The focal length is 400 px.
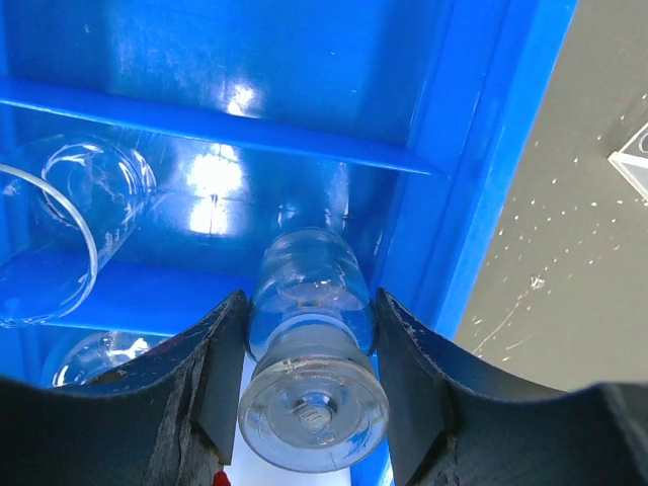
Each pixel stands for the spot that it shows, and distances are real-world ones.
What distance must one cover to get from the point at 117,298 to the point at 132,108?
80mm

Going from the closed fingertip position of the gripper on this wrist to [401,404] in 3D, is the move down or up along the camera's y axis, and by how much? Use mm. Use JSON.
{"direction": "down", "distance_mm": 17}

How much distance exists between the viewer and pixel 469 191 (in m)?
0.129

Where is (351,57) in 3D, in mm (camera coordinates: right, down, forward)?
(13, -86, 179)

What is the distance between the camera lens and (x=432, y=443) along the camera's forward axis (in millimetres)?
68

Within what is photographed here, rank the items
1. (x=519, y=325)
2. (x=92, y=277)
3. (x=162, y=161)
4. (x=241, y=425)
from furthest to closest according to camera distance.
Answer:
1. (x=519, y=325)
2. (x=162, y=161)
3. (x=92, y=277)
4. (x=241, y=425)

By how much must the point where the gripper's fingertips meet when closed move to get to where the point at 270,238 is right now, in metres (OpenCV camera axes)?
(-0.024, -0.024, 0.062)

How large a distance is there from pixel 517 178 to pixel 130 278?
0.208 meters

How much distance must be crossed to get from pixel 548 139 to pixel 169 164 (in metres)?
0.195

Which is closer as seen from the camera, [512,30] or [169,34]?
[512,30]

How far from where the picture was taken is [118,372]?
76mm

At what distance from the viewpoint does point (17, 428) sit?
34 millimetres

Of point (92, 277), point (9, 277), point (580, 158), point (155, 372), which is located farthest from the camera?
point (580, 158)

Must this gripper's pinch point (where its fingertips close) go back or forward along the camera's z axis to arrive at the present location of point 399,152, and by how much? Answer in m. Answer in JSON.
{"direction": "forward", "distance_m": 0.026}

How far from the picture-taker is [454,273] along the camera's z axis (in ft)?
0.442

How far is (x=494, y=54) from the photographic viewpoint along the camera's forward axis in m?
0.123

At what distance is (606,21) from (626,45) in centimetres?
1.7

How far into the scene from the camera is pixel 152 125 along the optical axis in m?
0.133

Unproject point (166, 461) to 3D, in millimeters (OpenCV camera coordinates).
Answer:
(-25, 34, 63)

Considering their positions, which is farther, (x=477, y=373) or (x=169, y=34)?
(x=169, y=34)

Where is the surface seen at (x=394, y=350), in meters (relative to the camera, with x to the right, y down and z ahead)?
(0.019, 0.027, 0.104)

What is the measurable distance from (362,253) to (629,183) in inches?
6.19

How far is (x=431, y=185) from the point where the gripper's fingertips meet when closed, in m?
0.065

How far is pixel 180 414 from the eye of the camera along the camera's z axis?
0.212ft

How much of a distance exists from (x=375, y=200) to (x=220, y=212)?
0.080 metres

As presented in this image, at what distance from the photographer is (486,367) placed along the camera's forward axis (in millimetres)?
83

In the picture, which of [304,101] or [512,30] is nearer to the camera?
[512,30]
